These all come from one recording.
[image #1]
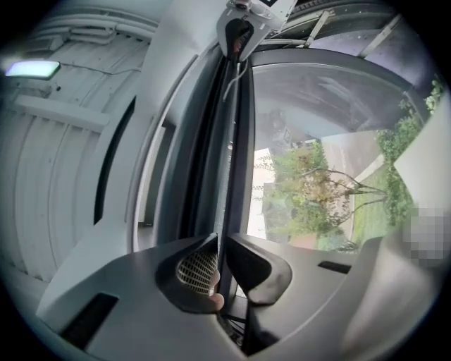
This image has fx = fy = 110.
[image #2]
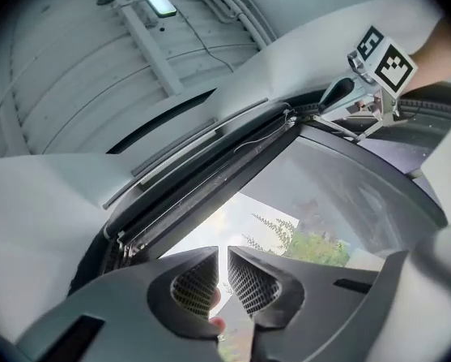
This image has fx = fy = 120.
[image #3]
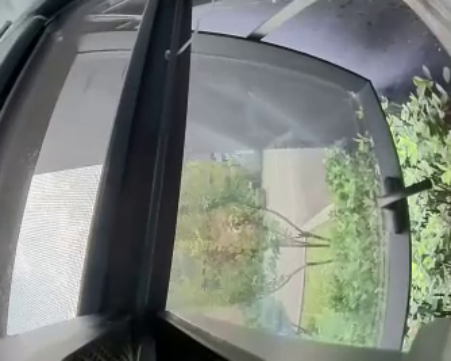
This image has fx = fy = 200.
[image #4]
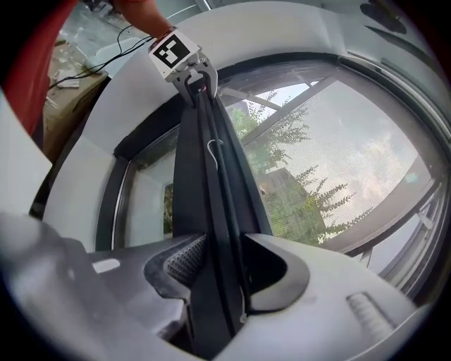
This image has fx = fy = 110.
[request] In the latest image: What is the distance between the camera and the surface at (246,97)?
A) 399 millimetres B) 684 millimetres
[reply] A) 399 millimetres
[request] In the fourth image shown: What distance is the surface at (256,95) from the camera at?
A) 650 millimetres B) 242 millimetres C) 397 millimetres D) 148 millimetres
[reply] C) 397 millimetres
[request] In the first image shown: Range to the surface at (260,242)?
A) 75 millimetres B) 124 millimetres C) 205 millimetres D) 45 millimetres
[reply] A) 75 millimetres
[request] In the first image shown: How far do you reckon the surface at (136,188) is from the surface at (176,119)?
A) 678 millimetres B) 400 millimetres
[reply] A) 678 millimetres
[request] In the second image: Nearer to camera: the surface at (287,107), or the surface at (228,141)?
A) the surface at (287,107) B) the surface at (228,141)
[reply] B) the surface at (228,141)
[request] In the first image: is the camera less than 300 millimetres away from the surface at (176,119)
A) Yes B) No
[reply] B) No
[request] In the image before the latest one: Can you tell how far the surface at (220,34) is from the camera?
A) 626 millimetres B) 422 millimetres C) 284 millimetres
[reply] B) 422 millimetres
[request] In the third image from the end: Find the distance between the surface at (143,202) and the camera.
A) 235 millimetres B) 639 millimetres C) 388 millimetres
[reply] A) 235 millimetres
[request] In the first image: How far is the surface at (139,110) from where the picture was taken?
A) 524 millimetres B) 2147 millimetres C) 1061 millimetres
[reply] A) 524 millimetres
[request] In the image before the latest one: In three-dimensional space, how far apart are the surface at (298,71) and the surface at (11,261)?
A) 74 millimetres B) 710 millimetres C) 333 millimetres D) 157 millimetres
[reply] B) 710 millimetres
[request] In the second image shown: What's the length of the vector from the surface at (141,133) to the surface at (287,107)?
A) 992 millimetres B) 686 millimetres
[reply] A) 992 millimetres
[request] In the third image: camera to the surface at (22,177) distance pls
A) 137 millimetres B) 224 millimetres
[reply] B) 224 millimetres
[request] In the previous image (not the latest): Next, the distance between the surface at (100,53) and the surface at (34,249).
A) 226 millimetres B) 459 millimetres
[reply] B) 459 millimetres
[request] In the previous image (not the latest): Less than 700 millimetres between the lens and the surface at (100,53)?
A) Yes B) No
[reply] A) Yes
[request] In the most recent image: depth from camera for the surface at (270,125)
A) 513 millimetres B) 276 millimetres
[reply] A) 513 millimetres
